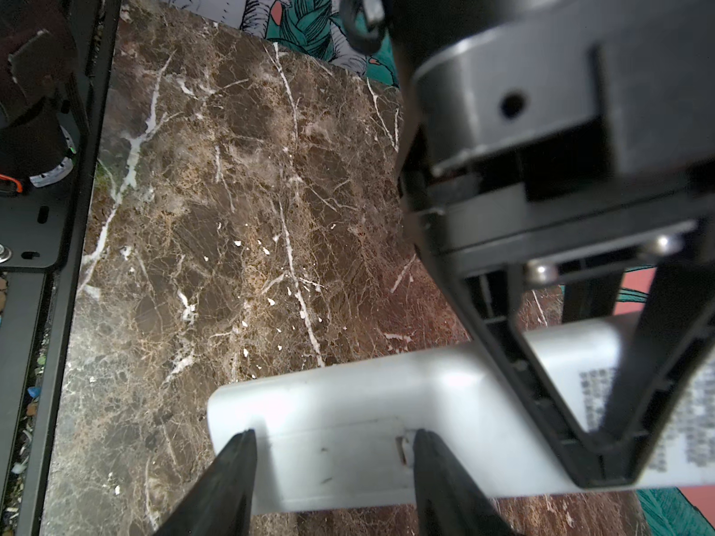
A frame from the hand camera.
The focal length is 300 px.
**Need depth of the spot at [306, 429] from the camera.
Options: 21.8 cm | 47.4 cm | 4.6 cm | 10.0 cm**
10.0 cm

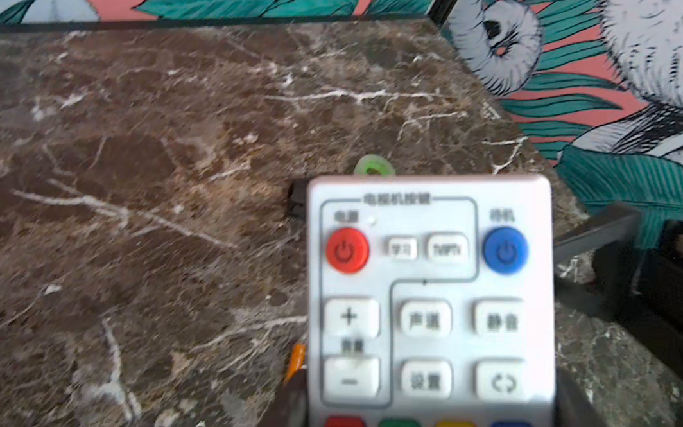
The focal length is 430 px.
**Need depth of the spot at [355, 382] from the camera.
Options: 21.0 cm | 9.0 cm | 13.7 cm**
9.0 cm

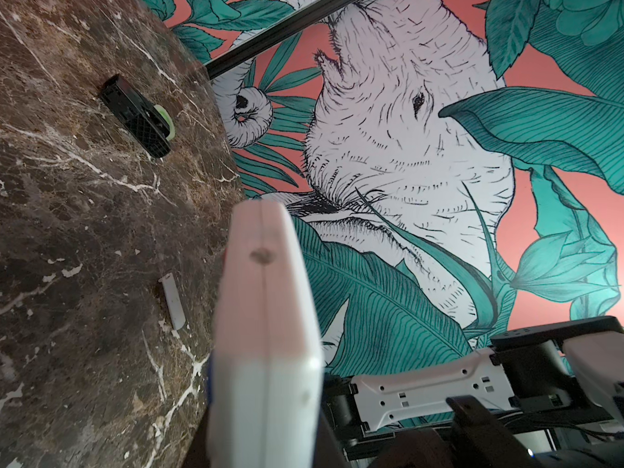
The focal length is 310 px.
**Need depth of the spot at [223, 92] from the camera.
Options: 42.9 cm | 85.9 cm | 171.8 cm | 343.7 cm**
85.9 cm

